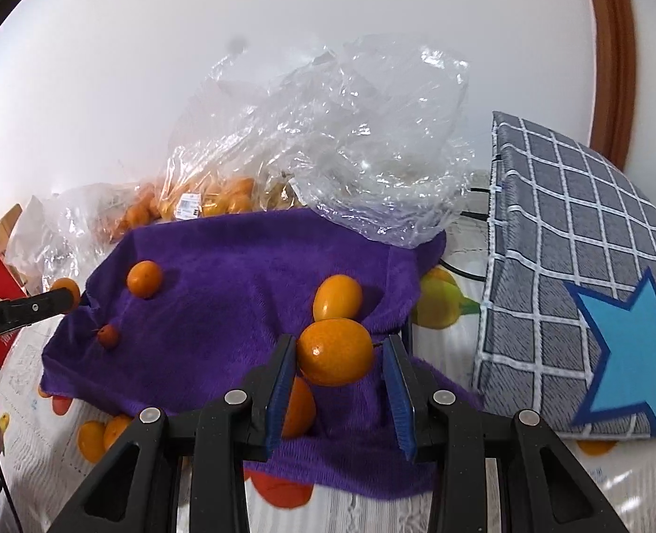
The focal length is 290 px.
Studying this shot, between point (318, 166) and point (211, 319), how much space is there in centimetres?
17.8

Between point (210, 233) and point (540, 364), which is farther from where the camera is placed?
point (210, 233)

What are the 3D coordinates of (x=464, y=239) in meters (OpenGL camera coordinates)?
(0.129, 0.026, -0.252)

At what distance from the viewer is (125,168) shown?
0.447m

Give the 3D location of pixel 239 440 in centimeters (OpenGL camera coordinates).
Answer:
(-2.4, -4.6, -6.4)

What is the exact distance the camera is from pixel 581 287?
0.515 ft

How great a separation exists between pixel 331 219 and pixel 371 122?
4.03 inches

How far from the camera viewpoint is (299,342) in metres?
0.119

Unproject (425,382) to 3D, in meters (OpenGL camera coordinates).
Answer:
(0.031, -0.038, -0.084)

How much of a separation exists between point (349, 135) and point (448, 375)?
0.233m

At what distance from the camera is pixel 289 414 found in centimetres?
12.7

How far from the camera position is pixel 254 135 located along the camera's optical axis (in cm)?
34.2

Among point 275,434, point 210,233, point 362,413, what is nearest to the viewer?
point 275,434

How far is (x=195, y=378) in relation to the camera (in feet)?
0.601

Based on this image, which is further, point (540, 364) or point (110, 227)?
point (110, 227)

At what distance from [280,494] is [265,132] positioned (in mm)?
370

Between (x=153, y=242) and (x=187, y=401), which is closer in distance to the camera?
(x=187, y=401)

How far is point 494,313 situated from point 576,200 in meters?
0.156

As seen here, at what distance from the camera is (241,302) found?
0.233m

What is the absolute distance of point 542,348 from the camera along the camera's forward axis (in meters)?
0.137

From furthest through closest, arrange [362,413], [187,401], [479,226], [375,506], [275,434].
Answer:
[479,226], [187,401], [362,413], [375,506], [275,434]

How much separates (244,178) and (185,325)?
8.29 inches

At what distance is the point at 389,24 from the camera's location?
27.5cm
